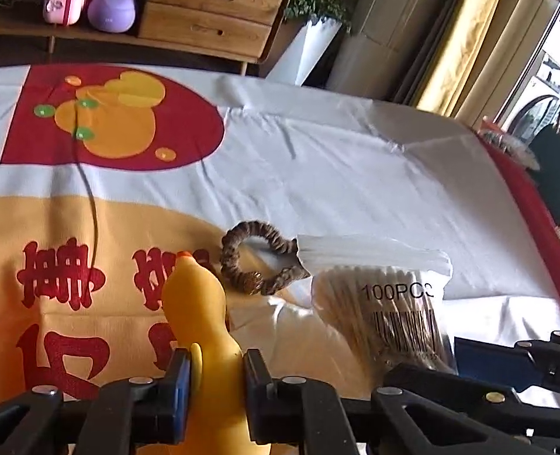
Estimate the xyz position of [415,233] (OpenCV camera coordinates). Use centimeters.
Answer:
(14.1, 0.5, 44.2)

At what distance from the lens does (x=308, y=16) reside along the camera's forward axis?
62.06 inches

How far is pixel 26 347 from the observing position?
0.194 m

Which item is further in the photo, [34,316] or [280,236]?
[280,236]

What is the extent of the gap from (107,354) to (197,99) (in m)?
0.340

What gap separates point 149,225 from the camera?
11.96 inches

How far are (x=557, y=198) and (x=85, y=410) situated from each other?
29.65 inches

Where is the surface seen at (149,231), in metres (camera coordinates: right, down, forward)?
(-0.091, 0.002, 0.300)

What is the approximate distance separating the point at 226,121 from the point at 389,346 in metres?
0.338

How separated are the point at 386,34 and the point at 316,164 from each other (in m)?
1.505

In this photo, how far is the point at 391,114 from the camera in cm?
66.1

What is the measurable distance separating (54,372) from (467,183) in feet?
1.781

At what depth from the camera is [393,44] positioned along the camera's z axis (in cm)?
170.9

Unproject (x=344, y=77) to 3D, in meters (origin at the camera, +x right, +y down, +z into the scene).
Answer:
(0.302, -0.669, 1.879)

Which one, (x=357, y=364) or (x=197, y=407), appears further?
(x=357, y=364)

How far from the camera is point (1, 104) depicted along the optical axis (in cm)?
34.2

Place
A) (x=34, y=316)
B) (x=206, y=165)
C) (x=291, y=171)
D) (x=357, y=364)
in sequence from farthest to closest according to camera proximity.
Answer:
(x=291, y=171) → (x=206, y=165) → (x=34, y=316) → (x=357, y=364)

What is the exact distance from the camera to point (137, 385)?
0.303ft

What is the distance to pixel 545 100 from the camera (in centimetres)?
186.0

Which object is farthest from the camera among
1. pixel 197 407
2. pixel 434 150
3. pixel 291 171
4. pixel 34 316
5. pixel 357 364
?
pixel 434 150

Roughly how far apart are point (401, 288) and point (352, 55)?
6.022ft

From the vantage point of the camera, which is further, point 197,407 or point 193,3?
point 193,3

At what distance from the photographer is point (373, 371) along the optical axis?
0.181 m
